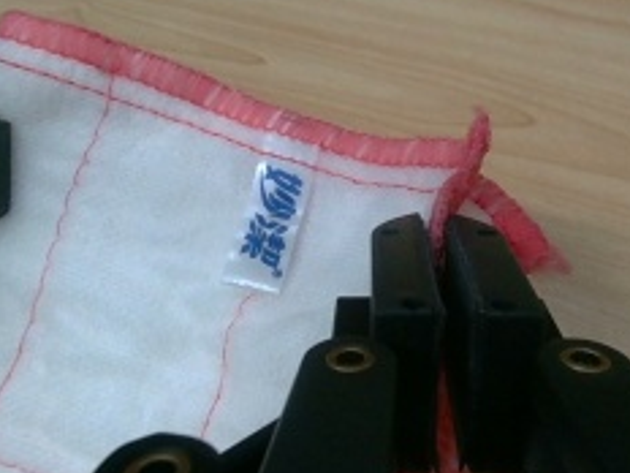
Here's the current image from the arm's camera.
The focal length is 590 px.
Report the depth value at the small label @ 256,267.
The camera is separated from the small label @ 256,267 by 10.9 centimetres.
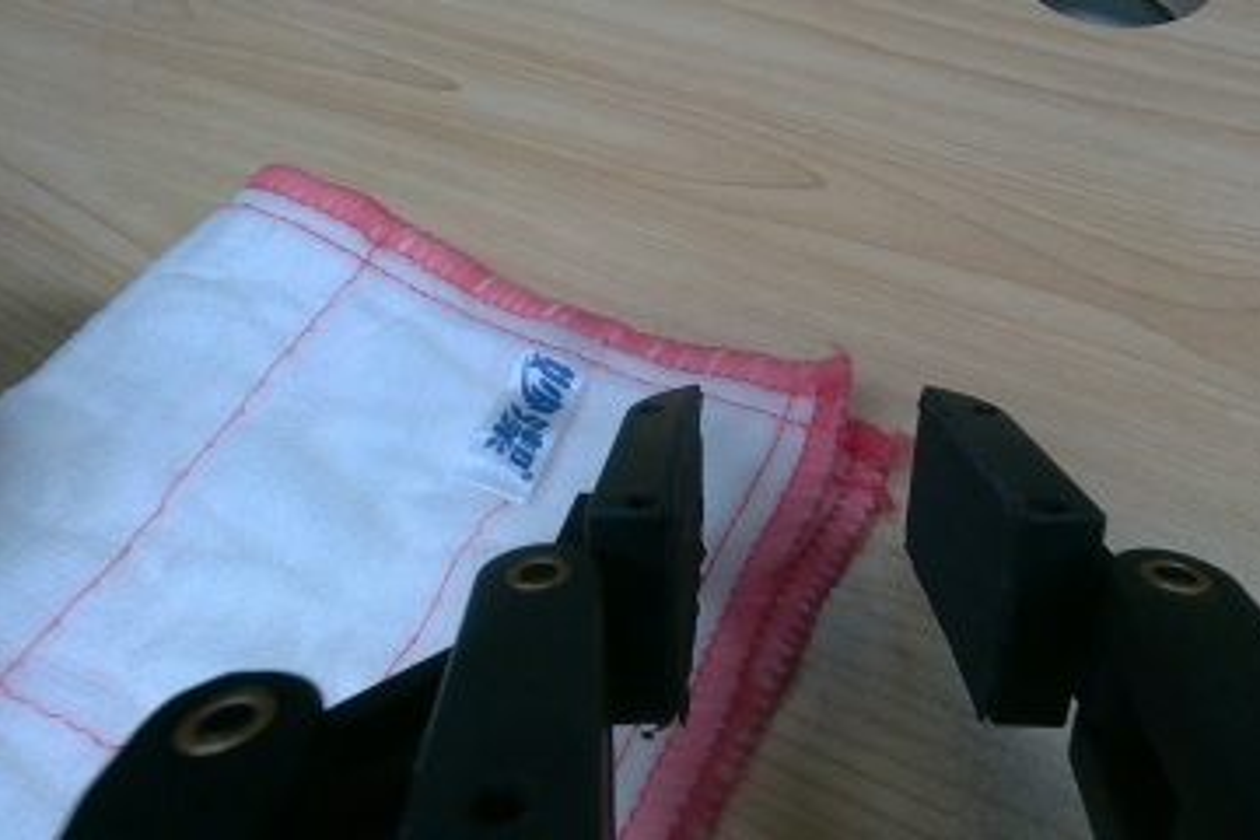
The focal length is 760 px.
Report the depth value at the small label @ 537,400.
The camera is separated from the small label @ 537,400 by 13.4 centimetres.
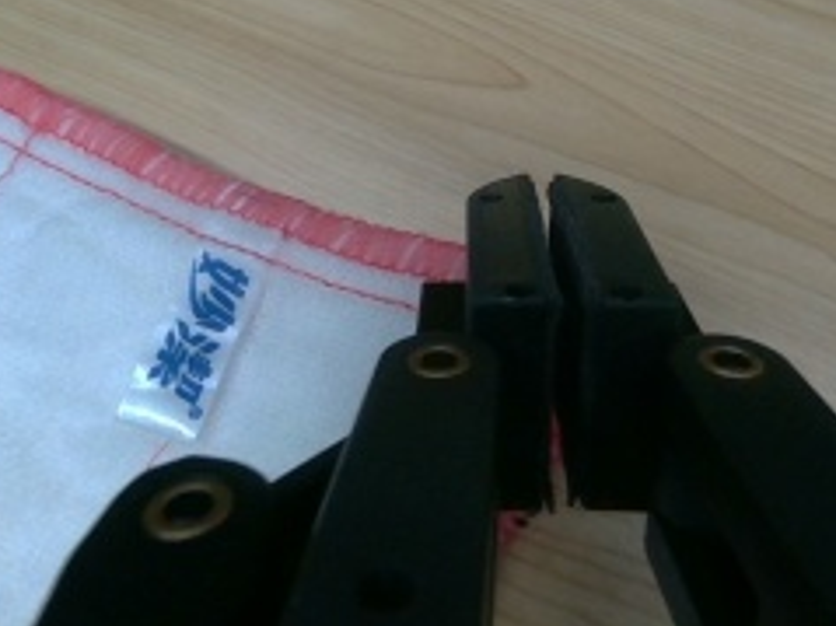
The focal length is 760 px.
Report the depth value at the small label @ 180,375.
The camera is separated from the small label @ 180,375 by 13.1 centimetres.
